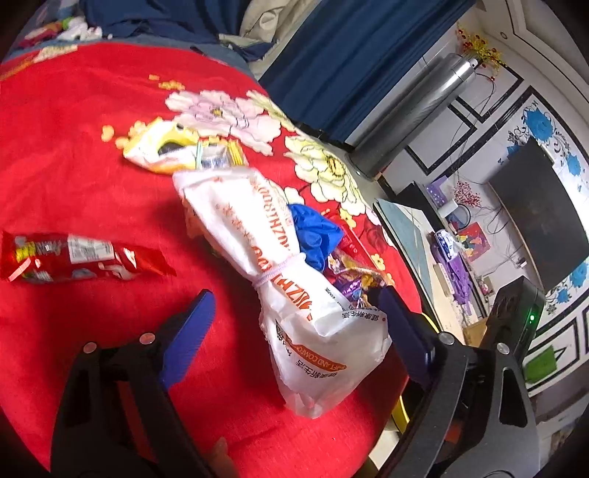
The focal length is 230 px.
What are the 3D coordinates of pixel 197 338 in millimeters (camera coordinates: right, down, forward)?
(-43, 47, 87)

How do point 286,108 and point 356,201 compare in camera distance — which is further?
point 286,108

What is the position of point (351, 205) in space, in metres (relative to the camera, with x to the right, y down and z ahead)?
(0.078, -0.039, 0.303)

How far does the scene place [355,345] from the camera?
9.3 cm

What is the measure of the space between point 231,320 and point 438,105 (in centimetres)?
246.3

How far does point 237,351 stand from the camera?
0.12 metres

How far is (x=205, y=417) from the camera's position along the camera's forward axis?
86 millimetres

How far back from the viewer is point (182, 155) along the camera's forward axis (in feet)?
0.55

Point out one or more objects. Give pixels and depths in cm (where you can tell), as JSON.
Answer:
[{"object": "red snack packet", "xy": [81, 257]}, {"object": "yellow-and-white wrapper", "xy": [173, 150], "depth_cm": 16.7}, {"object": "crumpled blue glove", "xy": [313, 235], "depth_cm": 15.5}, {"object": "white plastic bag", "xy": [295, 294], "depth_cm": 10.7}]

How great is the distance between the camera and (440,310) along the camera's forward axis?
690mm

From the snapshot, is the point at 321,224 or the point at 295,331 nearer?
the point at 295,331

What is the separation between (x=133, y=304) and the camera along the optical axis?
0.325 feet

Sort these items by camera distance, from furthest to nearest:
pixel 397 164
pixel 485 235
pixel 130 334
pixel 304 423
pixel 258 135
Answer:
pixel 397 164, pixel 485 235, pixel 258 135, pixel 304 423, pixel 130 334

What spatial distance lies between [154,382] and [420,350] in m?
0.09

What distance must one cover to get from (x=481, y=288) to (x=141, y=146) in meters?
2.31

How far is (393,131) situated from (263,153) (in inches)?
85.36

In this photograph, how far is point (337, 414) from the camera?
0.13 metres

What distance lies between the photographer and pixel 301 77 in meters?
1.47
